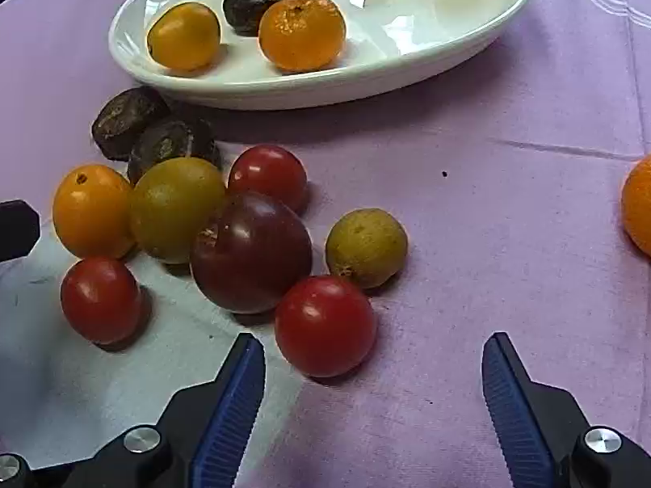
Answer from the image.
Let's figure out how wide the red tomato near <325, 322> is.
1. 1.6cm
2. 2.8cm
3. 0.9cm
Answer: 2.
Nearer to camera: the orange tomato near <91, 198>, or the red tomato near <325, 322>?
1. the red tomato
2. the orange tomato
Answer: 1.
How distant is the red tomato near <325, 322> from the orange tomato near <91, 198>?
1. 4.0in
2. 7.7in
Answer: 1.
